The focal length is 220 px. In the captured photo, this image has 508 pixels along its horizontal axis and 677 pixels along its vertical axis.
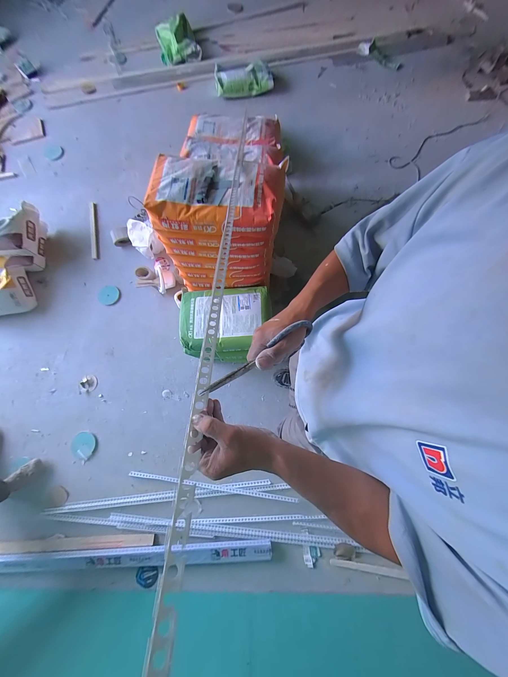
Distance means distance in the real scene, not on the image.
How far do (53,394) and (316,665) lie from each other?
182.7cm

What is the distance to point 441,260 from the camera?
8.53 inches

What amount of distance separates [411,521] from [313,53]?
9.610 feet

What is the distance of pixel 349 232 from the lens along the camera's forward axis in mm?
379

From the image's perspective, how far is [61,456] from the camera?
4.118 feet

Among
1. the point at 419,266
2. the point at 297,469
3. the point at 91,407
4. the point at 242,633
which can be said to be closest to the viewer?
the point at 419,266

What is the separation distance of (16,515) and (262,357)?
175.0 centimetres

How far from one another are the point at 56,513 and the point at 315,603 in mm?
1417

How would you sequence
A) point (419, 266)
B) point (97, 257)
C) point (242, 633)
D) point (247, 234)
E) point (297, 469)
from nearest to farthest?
point (419, 266), point (297, 469), point (247, 234), point (242, 633), point (97, 257)

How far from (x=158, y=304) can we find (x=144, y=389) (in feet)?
1.83

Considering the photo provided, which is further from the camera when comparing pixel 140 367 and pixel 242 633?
pixel 140 367

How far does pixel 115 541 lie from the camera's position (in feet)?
3.75

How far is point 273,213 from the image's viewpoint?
721 mm

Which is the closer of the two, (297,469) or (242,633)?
(297,469)

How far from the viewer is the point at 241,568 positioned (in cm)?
111.6

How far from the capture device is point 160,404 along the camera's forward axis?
135.4cm

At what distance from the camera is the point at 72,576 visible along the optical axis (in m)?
1.12

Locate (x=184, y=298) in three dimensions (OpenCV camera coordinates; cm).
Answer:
(-36.5, -21.3, 115.1)

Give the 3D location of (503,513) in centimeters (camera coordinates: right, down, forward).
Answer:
(17.0, 11.9, 14.9)

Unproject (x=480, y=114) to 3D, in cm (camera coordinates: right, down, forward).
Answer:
(173.4, -171.7, 167.0)

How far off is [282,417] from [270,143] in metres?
1.47

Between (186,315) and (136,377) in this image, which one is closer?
(186,315)

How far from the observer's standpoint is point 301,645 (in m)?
0.92
